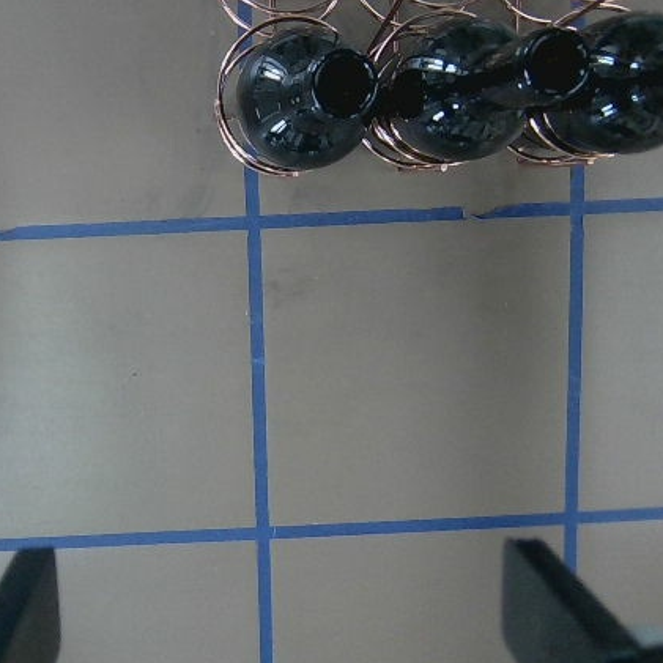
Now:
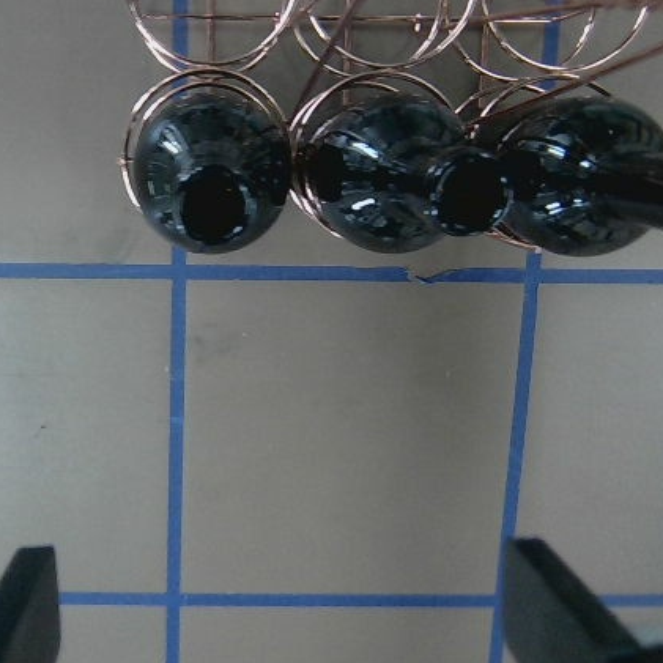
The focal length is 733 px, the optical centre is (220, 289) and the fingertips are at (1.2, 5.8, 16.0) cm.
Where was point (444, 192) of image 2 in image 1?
[533, 63]
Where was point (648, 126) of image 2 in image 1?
out of view
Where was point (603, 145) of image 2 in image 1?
[648, 47]
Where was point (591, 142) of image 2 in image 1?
[636, 46]
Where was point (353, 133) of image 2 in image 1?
[426, 56]
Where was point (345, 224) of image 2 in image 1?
[426, 135]
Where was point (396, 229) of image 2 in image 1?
[468, 136]
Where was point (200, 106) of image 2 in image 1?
[290, 37]
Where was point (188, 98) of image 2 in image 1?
[276, 35]
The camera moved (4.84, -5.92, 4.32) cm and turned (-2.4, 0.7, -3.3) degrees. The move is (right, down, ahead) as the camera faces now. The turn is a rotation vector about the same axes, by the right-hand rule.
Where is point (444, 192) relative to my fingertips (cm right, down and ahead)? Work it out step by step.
In image 1: (533, 63)
Lens distortion: small
Corrected for the turn = (533, 63) rotated by (2.4, -0.7, 3.3) degrees = (540, 49)
Disparity in y = 49 - 192 = -143 px
Pixels from centre = 49 - 289 = -240 px
Depth = (focal length * move down - pixels from centre * move ahead) / disparity = (733 * (-5.92) - (-240) * 4.32) / (-143) = (-4339.36 - (-1036.8)) / (-143) = -3302.56 / (-143) = 23.1 cm
Right of the camera = (x - centre x) * depth / focal length = (444 - 220) * 23.1 / 733 = 7.1 cm
Down from the camera = (y - centre y) * depth / focal length = (192 - 289) * 23.1 / 733 = -3.1 cm
From the fingertips = (right, down, depth) - fingertips = (7.1, -3.1, 23.1) - (1.2, 5.8, 16.0) = (5.9, -8.9, 7.1) cm
Would the fingertips close on that exact spot? no
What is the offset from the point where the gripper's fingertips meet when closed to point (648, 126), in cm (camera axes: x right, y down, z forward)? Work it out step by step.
In image 1: out of view, so can't triangulate
Depth by eye ≈ 30.9 cm
Right of the camera = (x - centre x) * depth / focal length = (648 - 220) * 30.9 / 733 = 18.0 cm
Down from the camera = (y - centre y) * depth / focal length = (126 - 289) * 30.9 / 733 = -6.9 cm
From the fingertips = (right, down, depth) - fingertips = (18.0, -6.9, 30.9) - (1.2, 5.8, 16.0) = (16.8, -12.7, 14.9) cm
Would the fingertips close on that exact spot? no
